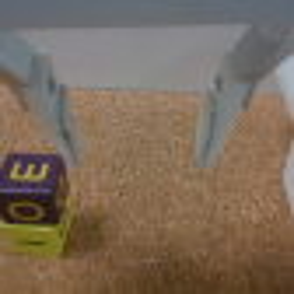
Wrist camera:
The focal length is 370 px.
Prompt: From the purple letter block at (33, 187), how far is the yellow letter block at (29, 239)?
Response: 51mm

